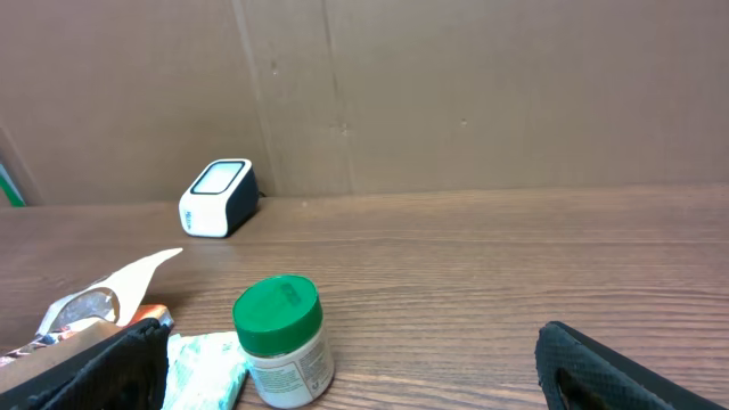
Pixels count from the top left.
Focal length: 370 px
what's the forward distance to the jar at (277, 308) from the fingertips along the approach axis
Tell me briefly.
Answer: 0.147 meters in the pointing direction.
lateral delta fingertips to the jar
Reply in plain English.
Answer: 0.064 meters to the left to line up with the jar.
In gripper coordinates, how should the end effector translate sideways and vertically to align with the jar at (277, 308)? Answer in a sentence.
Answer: Aligning the claw with the jar at (277, 308) in the tool frame takes 0.064 meters to the left and 0.115 meters down.
